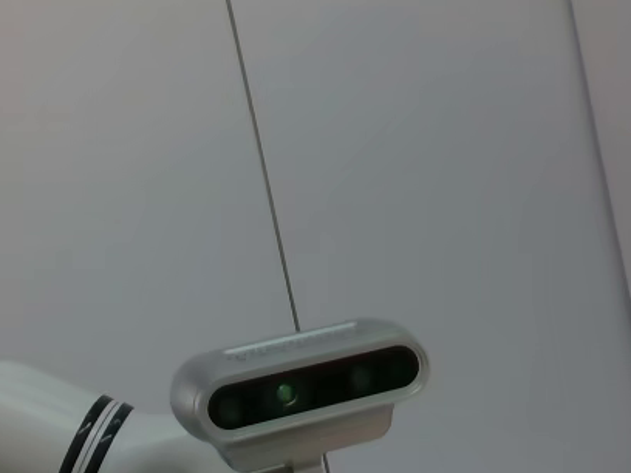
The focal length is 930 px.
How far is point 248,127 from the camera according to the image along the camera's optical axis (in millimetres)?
893

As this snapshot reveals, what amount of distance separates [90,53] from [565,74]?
46.1 centimetres

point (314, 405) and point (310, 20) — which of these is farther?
point (310, 20)

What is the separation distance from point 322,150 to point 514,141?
7.65 inches

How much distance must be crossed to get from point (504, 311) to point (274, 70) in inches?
12.89

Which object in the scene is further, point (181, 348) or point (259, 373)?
point (181, 348)

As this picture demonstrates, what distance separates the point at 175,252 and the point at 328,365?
574 mm

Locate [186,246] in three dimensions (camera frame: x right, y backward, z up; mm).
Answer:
(-121, -881, -10)

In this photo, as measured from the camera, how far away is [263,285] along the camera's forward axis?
2.928ft

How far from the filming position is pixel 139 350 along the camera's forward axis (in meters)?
0.871

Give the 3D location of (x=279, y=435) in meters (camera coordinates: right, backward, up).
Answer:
(-0.013, -0.323, -0.069)

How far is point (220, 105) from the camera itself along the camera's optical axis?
88.9cm

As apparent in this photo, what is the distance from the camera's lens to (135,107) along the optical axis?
87.5 cm

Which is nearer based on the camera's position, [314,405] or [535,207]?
[314,405]

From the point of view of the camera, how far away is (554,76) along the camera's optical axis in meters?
0.944

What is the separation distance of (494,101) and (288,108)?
20.6 centimetres

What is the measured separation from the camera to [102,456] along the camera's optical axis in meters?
0.462

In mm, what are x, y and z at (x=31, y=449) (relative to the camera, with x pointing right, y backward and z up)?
(-139, -460, -104)

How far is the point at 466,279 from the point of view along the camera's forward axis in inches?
36.43

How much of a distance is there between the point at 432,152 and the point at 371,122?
67 millimetres

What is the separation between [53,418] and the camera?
0.465m
